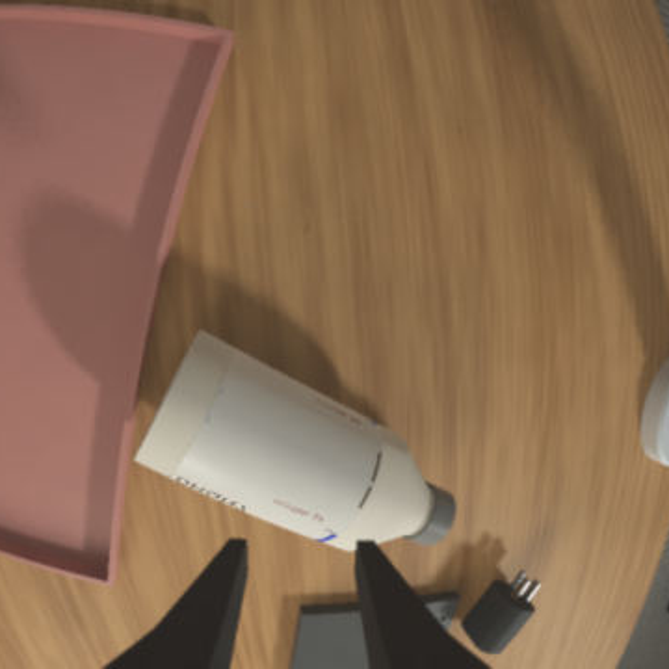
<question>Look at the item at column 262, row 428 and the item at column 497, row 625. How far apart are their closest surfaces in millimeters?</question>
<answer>102 mm.</answer>
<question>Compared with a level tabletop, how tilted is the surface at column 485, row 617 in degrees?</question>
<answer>89°.</answer>
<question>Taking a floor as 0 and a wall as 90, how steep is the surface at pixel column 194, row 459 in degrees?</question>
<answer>18°.</answer>
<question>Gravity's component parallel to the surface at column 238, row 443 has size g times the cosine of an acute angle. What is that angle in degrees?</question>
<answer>81°.</answer>
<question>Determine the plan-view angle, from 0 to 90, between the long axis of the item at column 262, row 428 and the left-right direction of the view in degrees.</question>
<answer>31°.</answer>
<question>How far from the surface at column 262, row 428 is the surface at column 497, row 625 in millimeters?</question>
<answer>220 mm.</answer>
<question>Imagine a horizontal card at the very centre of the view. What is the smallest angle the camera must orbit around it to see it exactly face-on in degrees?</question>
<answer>16°.</answer>
